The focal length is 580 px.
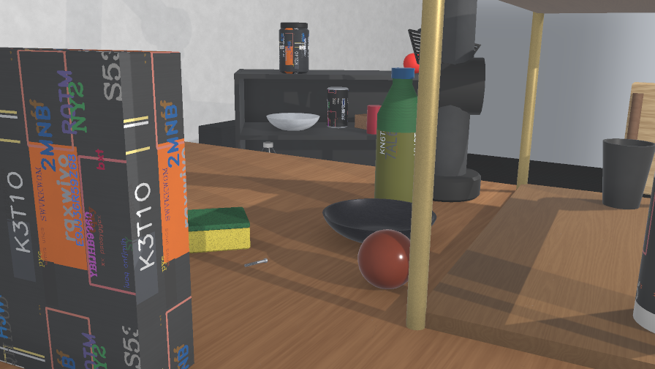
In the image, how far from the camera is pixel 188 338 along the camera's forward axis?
1.360 feet

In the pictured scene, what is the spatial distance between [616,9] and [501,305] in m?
0.475

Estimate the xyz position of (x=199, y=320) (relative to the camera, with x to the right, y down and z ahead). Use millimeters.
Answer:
(-108, 115, 491)

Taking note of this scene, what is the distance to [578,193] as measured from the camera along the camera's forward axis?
2.857ft

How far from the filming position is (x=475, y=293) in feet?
1.695

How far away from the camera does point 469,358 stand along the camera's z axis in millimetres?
438

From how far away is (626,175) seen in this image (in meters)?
0.775

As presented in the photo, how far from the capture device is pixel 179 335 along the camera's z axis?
0.403 metres

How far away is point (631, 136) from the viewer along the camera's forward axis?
1680mm

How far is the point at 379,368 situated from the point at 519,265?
0.757 ft

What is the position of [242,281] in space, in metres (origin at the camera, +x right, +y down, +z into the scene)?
(-0.084, 0.095, 0.571)

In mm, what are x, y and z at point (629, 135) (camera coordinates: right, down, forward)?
(874, -141, 1684)

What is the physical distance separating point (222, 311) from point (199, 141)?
2.389 metres

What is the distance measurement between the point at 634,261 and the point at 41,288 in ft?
1.807

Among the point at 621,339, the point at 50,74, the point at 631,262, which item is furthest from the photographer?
the point at 631,262

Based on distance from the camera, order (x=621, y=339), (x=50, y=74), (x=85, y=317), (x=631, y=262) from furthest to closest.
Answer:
(x=631, y=262)
(x=621, y=339)
(x=85, y=317)
(x=50, y=74)

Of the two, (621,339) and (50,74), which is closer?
(50,74)

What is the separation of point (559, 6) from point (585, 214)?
267 millimetres

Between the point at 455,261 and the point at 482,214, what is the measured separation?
196 mm

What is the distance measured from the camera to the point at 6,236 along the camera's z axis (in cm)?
39.2

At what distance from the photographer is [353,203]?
0.757 m
